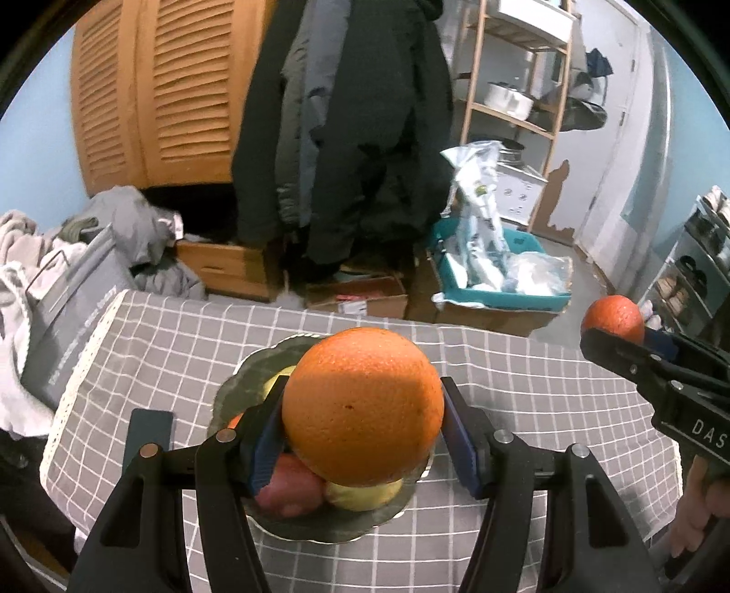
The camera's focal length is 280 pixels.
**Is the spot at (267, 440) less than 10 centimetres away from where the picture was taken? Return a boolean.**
True

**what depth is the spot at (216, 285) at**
84.8 centimetres.

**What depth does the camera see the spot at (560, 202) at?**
141.6 centimetres.

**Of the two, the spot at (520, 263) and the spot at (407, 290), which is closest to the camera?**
The spot at (520, 263).

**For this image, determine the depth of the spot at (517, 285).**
59.0 centimetres.

